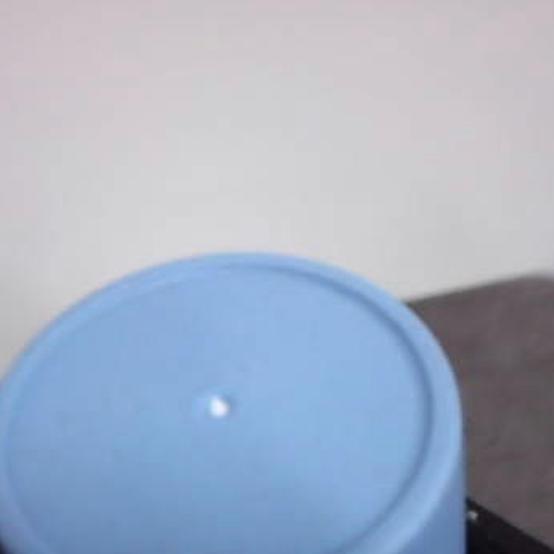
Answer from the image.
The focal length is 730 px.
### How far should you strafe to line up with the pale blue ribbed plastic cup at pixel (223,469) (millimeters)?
left: 4 millimeters

